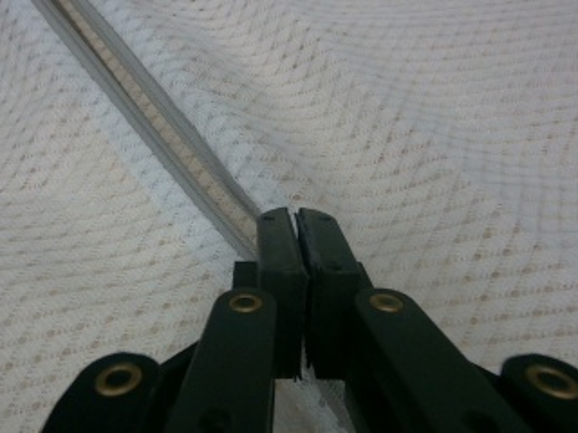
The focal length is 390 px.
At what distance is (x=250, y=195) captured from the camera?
0.349 ft

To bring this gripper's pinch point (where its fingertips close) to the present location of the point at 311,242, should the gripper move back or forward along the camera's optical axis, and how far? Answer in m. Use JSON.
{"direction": "back", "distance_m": 0.029}

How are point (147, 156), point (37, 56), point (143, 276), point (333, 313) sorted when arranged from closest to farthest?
point (333, 313) → point (143, 276) → point (147, 156) → point (37, 56)

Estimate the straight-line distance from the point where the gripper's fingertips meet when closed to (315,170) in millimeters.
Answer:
22

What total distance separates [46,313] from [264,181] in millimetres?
66

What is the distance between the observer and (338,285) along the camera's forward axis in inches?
2.93

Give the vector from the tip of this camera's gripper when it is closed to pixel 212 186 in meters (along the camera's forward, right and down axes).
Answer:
(0.001, -0.023, -0.015)

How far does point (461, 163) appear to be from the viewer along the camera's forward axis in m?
0.139

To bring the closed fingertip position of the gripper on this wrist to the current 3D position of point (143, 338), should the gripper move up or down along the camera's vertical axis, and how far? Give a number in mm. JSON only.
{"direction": "down", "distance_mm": 22}

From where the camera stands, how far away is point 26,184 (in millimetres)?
115

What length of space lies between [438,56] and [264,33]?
6.9 centimetres

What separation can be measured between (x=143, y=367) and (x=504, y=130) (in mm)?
144

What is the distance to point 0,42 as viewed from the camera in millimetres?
148

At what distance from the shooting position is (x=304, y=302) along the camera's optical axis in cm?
7.7

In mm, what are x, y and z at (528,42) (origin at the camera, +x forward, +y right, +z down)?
(162, 94, -69)

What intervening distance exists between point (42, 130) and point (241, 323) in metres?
0.108

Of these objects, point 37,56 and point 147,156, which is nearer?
point 147,156

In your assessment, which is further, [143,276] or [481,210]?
[481,210]

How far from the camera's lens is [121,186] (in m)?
0.114

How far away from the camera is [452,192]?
0.134m

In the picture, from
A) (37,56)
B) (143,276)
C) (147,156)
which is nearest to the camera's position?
(143,276)

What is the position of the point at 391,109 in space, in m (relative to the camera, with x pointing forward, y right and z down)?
(0.146, 0.037, -0.039)

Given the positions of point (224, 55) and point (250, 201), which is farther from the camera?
point (224, 55)

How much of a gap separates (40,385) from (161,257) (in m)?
0.039

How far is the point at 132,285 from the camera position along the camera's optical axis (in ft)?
0.310

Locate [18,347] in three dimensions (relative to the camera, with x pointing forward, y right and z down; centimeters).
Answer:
(8.5, -6.2, 3.0)
